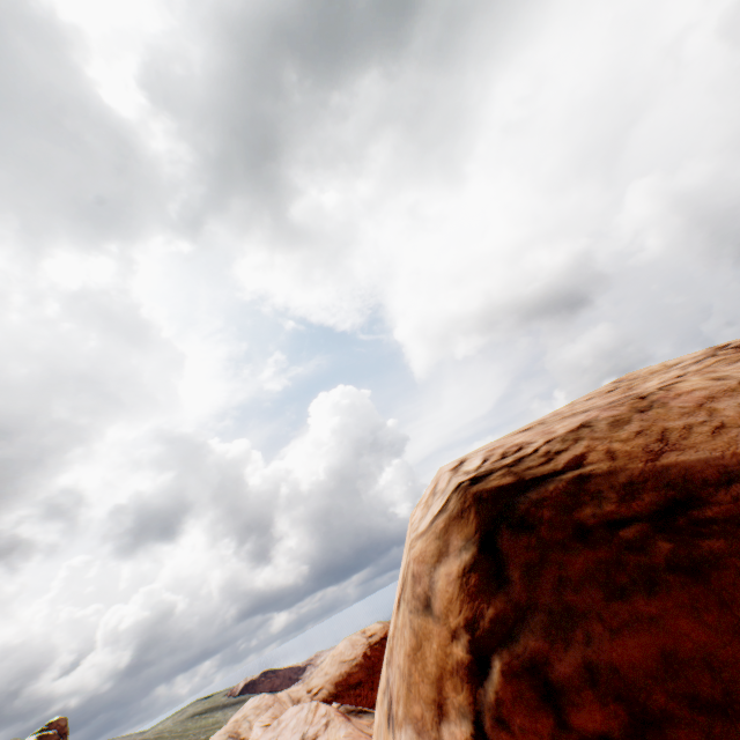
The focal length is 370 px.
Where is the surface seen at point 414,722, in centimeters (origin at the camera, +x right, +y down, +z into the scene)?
(39, 305, 320)

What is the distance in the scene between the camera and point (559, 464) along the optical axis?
3.58 m

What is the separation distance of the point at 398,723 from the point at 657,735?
7.68ft

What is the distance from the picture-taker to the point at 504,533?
3.09 metres

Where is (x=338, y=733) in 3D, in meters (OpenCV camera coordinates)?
(-1.22, 13.91, 14.16)

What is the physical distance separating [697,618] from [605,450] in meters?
1.58

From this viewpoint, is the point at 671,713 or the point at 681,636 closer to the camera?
the point at 671,713

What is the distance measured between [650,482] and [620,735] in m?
1.69

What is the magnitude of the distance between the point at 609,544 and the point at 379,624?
1263 inches

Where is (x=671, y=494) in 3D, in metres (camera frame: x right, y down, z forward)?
(2.34, 0.97, 2.87)

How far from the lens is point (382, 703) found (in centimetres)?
448

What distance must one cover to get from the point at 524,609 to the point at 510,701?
553 mm

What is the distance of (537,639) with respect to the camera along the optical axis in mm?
2572

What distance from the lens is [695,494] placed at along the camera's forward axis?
2818mm

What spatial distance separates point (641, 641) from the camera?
233 centimetres

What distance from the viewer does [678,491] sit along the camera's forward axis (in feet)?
9.43

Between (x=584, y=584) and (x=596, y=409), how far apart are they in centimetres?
330

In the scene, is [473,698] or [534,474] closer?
[473,698]

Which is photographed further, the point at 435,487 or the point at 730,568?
the point at 435,487

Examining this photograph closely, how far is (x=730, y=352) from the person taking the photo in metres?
7.09

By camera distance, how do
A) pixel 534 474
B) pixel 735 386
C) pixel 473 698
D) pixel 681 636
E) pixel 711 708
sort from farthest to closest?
pixel 735 386 > pixel 534 474 > pixel 473 698 > pixel 681 636 > pixel 711 708

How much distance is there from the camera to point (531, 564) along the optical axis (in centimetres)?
286

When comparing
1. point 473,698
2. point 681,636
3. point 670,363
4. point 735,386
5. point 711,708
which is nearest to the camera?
point 711,708
